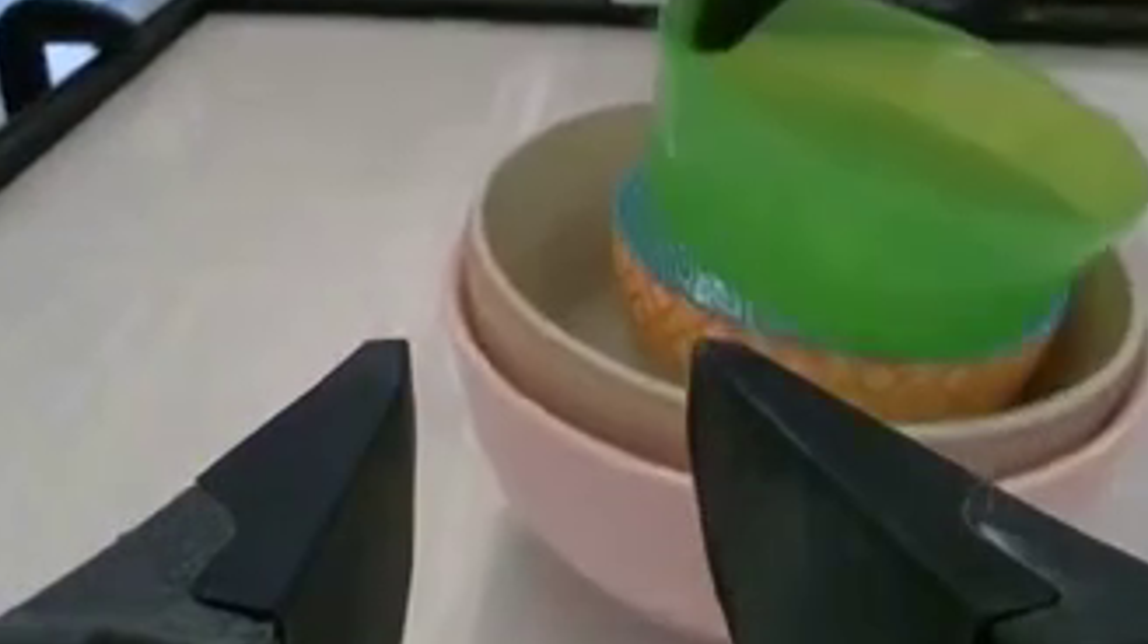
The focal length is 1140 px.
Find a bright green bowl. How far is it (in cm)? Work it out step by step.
Pixel: (897, 187)
Edge pixels: (663, 72), (1073, 277)
Size in the image = sqrt((1073 - 663)^2 + (277 - 72)^2) = 458 px
Real size ≈ 9.7 cm
Depth = focal length * real size / size in the image = 1140 * 9.7 / 458 = 24.1 cm
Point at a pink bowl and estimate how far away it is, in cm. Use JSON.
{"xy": [600, 502], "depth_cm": 25.5}
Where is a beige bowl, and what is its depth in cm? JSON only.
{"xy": [561, 176], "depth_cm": 32.3}
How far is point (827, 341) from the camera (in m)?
0.243
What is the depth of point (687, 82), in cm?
26.0
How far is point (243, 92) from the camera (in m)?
0.670
